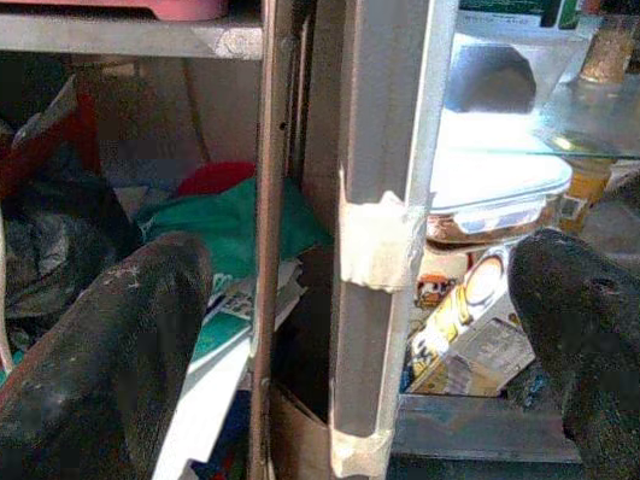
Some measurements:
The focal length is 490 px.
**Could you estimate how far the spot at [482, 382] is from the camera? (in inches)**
Approximately 17.4 in.

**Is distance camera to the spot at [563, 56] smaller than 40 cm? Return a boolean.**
true

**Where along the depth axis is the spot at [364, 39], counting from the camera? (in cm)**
16.2 cm.

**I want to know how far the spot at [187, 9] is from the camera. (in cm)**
32.4 cm or so.

